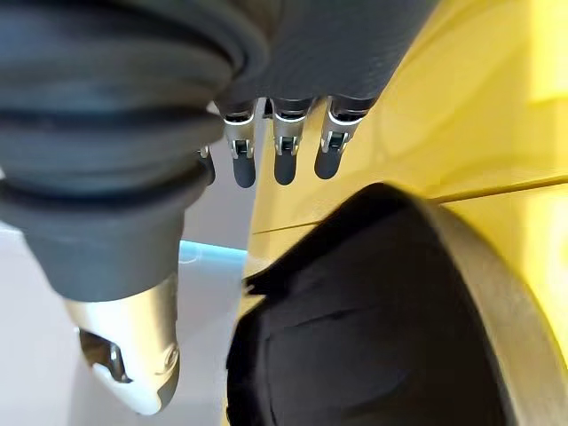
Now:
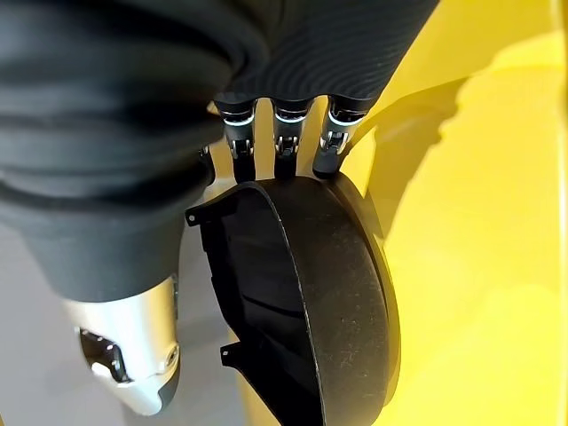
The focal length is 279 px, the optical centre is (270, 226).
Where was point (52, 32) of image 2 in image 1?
on the gripper
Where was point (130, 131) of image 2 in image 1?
on the gripper
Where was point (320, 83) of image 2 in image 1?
on the gripper
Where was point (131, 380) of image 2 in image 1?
on the gripper
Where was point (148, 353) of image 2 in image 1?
on the gripper
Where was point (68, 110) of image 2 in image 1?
on the gripper
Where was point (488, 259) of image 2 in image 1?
out of view
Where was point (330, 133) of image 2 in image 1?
on the gripper
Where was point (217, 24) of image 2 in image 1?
on the gripper
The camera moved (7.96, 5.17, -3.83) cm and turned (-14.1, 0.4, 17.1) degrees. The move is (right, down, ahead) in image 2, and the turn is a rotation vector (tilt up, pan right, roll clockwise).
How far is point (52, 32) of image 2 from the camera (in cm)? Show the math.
Same point in image 1: it moves with the camera, so can't triangulate
Estimated depth ≈ 3.5 cm
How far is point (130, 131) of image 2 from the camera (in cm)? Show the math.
Same point in image 1: it moves with the camera, so can't triangulate
Estimated depth ≈ 4.5 cm
